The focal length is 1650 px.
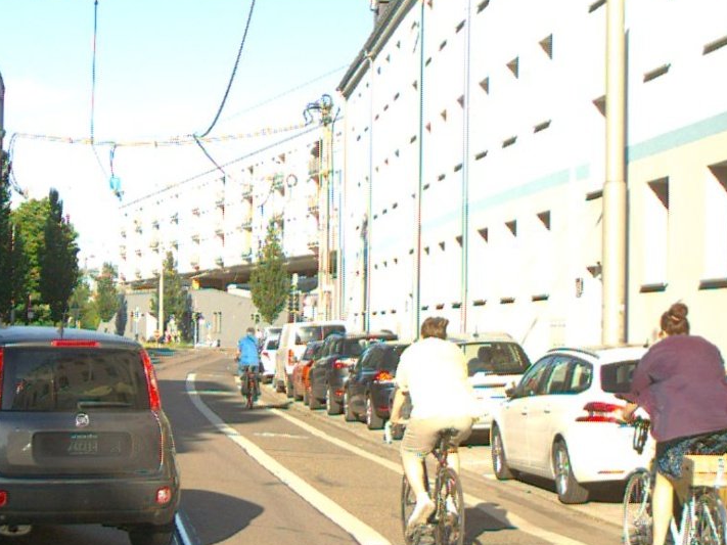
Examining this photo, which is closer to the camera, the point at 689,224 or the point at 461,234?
the point at 689,224

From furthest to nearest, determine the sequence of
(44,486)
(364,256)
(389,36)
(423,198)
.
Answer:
(364,256) → (389,36) → (423,198) → (44,486)

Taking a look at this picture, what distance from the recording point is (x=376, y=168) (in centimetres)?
5614

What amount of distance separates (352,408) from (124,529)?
20.2 m

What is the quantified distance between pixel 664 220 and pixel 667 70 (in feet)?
7.22

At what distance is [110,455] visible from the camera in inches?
419

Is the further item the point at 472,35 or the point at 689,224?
the point at 472,35

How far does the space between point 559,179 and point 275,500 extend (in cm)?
1601

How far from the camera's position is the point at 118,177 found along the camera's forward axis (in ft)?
160

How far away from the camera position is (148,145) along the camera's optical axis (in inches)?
2027

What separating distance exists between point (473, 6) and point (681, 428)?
28.4 meters

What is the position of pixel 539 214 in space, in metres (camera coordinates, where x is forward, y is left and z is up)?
(32.06, -3.28, 1.04)

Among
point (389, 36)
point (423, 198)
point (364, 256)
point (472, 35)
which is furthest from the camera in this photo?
point (364, 256)

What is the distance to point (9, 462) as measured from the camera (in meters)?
10.3

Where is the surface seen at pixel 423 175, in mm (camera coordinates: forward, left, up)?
(45080, -1593, 2471)

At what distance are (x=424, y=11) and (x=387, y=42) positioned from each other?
841 cm

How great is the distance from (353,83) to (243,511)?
49711mm

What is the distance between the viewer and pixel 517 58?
33.8 metres

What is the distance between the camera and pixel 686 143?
951 inches

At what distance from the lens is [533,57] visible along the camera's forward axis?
3253cm

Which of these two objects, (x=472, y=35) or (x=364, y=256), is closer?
(x=472, y=35)

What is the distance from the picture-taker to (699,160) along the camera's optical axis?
77.4 ft

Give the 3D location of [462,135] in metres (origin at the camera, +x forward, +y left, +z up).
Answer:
(39.79, -2.30, 3.07)
